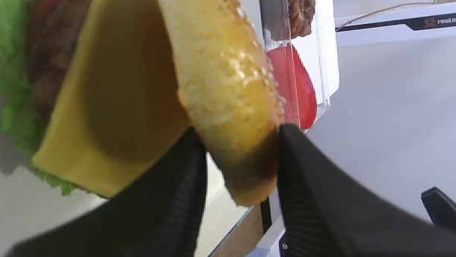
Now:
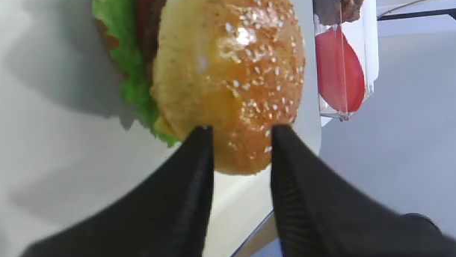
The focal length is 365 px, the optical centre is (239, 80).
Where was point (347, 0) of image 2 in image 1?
[296, 15]
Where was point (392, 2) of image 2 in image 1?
[352, 13]
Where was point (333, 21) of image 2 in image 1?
[283, 37]
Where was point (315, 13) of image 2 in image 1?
[265, 29]
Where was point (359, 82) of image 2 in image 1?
[311, 99]
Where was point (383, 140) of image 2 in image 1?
[350, 148]
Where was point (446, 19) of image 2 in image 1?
[403, 29]
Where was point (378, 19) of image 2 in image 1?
[338, 30]
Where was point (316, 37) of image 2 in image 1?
[268, 53]
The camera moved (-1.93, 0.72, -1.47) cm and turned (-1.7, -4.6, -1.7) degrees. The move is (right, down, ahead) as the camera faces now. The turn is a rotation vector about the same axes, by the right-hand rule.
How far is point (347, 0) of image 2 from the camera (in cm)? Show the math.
Same point in image 1: (296, 15)
Lens distortion: small
With the camera's turn undone = (296, 15) rotated by (1.7, 4.6, 1.7) degrees = (329, 5)
Parallax in x = 329 − 347 = -18 px
Pixels from centre = 329 − 239 = 90 px
Depth = (focal length × move right − pixels from centre × move ahead) / parallax = (365 × (-1.93) − 90 × (-1.47)) / (-18) = (-704.45 − (-132.3)) / (-18) = -572.15 / (-18) = 31.8 cm
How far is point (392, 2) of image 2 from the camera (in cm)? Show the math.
Same point in image 1: (352, 13)
Lens distortion: small
With the camera's turn undone = (352, 13) rotated by (1.7, 4.6, 1.7) degrees = (388, 4)
Parallax in x = 388 − 392 = -4 px, too small to triangulate
Depth ≈ 135.7 cm
